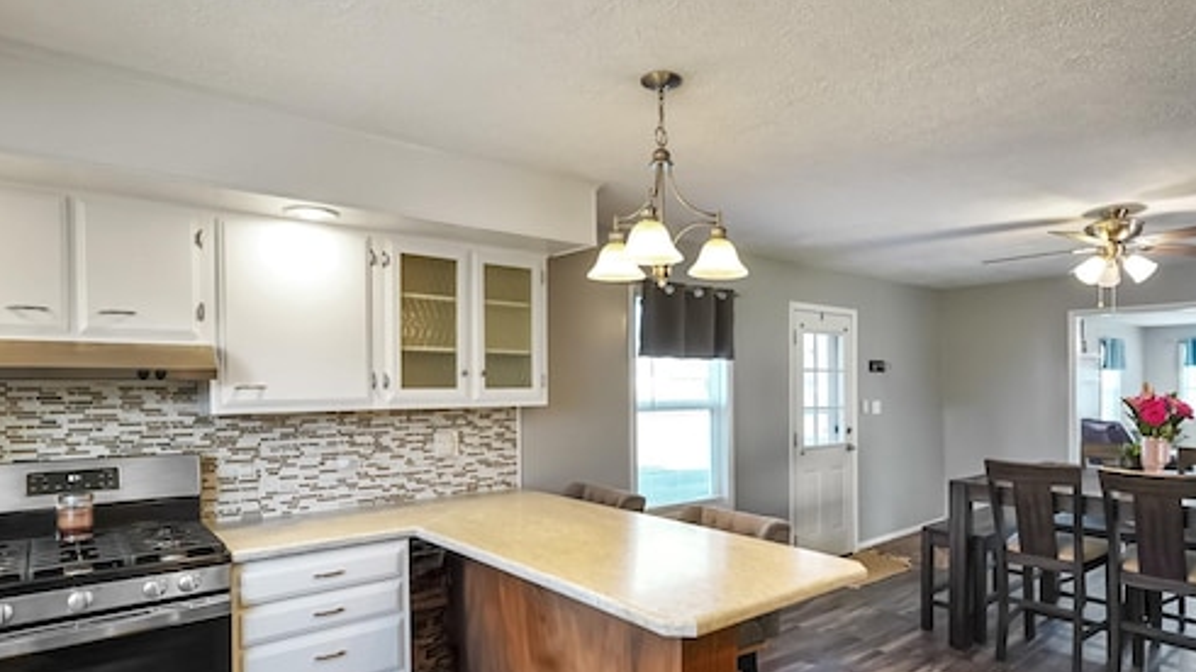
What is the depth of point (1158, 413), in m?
3.52
